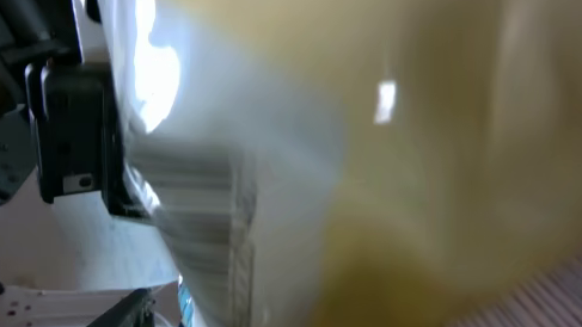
What's the depth to the spot at pixel (x=18, y=38)? (in cm) Answer in JSON.
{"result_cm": 20.3}
What's the depth to the spot at pixel (x=10, y=130)? (in cm) Answer in JSON.
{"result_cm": 22.4}
What's the depth to the spot at pixel (x=0, y=306)? (in cm) Answer in JSON.
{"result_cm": 35.1}
What's the depth to the spot at pixel (x=72, y=124)? (in cm) Answer in JSON.
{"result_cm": 15.3}
